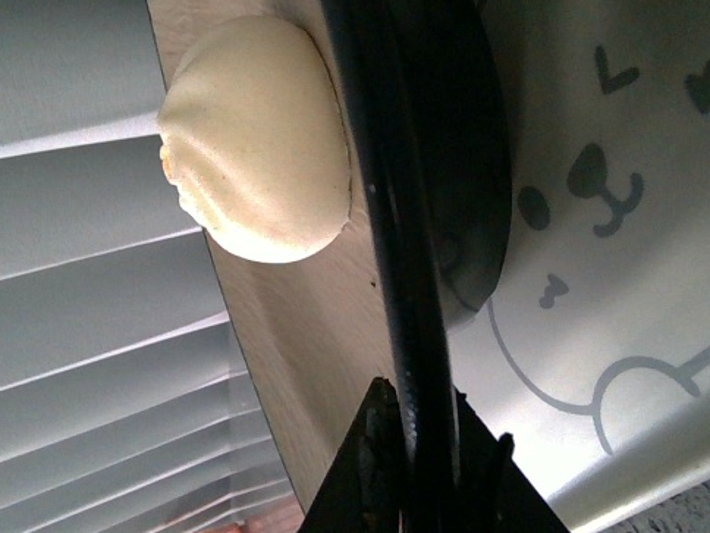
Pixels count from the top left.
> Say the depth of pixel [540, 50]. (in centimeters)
Its depth is about 11.0 cm.
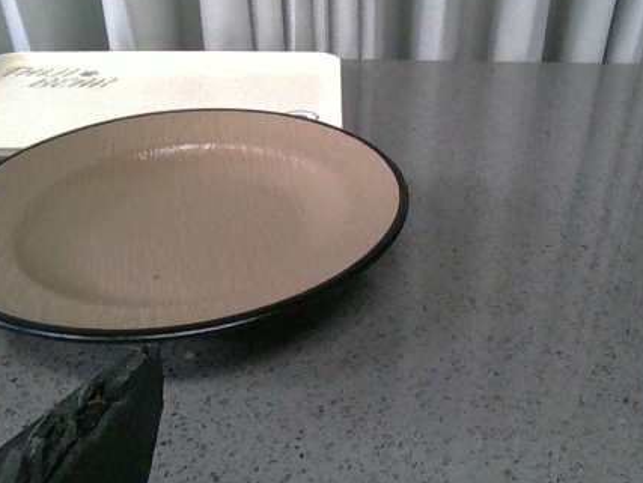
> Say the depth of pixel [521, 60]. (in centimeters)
Its depth is about 70.2 cm.
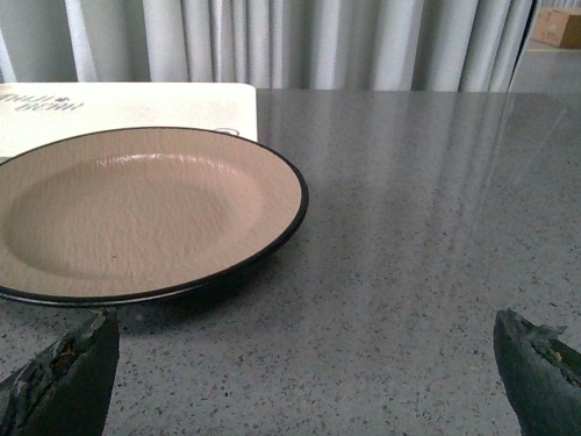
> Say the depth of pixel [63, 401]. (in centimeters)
Its depth is about 7.4 cm.
